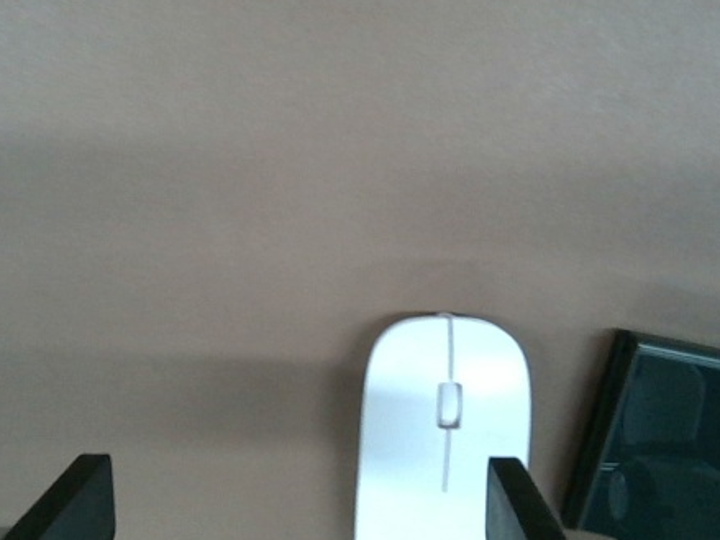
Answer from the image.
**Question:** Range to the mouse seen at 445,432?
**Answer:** Somewhere near 212 millimeters.

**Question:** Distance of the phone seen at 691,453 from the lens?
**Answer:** Somewhere near 231 millimeters.

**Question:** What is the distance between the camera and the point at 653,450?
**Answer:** 230 millimeters or so.

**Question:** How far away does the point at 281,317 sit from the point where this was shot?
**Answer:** Roughly 225 millimeters from the viewpoint.

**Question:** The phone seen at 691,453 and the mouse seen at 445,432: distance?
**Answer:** My estimate is 93 millimeters.

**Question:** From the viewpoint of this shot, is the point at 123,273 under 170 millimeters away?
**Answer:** No

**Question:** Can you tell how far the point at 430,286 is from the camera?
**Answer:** Around 225 millimeters.

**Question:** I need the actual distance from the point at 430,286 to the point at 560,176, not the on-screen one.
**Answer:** Best guess: 58 millimeters.

